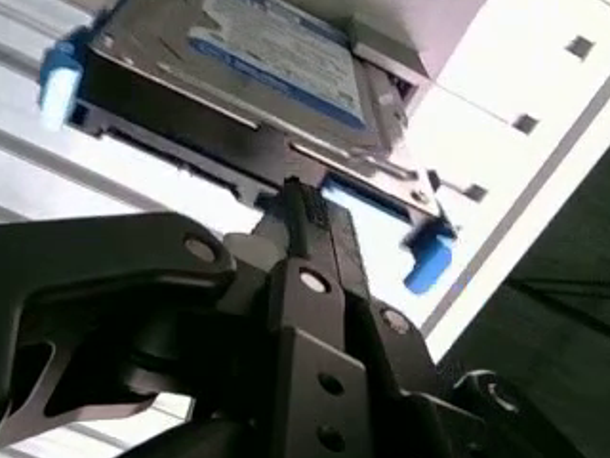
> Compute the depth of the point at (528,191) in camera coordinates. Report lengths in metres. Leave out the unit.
0.377
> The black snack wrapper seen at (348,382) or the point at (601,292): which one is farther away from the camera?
can't see any black snack wrapper
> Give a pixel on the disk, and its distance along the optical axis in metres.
(241,63), 0.223m
